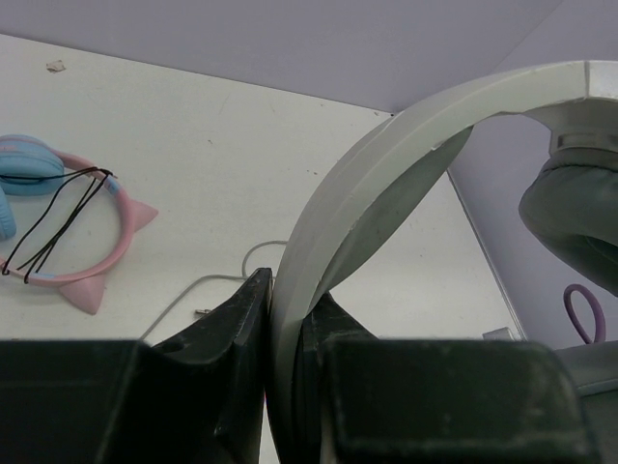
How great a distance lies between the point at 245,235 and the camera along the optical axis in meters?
0.613

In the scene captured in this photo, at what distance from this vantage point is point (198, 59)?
714 mm

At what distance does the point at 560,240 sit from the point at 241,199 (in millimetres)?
540

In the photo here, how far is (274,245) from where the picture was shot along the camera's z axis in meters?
0.626

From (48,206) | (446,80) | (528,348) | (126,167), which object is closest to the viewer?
(528,348)

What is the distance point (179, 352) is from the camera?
7.0cm

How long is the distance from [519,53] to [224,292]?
2.763 ft

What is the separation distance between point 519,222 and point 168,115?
30.34 inches

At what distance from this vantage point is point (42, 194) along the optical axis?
500 mm

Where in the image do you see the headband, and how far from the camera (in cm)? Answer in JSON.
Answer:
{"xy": [386, 184], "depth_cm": 9.1}

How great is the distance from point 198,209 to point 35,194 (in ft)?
0.707

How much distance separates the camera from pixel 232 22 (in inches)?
26.10

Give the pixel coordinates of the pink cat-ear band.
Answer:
(87, 242)

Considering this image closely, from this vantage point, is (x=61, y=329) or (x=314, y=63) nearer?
(x=61, y=329)

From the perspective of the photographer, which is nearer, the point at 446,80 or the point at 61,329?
the point at 61,329

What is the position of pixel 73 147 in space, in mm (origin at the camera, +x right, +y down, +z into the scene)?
(-338, -131, 557)

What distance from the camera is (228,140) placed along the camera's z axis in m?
0.689

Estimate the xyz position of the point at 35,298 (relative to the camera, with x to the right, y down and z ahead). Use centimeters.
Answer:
(-31.8, 7.5, 44.8)

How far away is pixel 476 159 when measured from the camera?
3.106 feet
